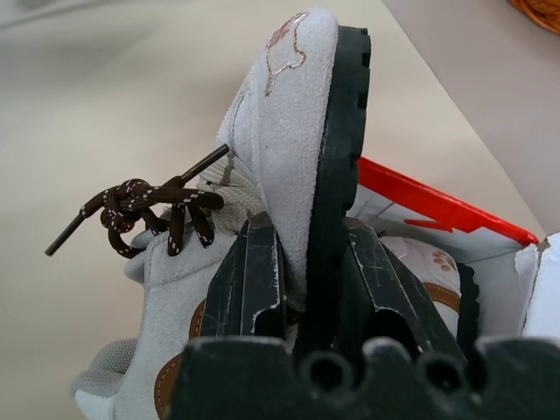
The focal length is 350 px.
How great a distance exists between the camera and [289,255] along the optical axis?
0.082 m

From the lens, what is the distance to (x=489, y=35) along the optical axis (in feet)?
1.000

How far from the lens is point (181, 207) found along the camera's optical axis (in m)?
0.107

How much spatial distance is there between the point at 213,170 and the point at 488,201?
0.229m

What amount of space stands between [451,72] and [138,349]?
0.309m

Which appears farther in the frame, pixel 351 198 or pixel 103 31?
pixel 103 31

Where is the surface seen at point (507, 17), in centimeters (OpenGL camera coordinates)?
(21.0, 17.2, -31.2)

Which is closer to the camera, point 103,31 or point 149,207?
point 149,207

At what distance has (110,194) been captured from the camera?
0.372ft

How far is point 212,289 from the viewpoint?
0.233 feet

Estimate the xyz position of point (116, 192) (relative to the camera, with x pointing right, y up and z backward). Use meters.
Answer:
(-0.052, 0.005, -0.113)

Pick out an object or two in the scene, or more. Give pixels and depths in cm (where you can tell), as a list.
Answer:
- sneaker (293, 149): 7.9 cm
- shoebox (438, 210)
- knotted laces (144, 210)

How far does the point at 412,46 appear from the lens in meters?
0.297

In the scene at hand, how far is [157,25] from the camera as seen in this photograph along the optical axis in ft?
0.937

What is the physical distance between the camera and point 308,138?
0.253ft

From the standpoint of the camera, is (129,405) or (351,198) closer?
(351,198)

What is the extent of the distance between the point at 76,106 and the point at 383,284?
10.76 inches

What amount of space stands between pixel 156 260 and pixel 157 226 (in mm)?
11
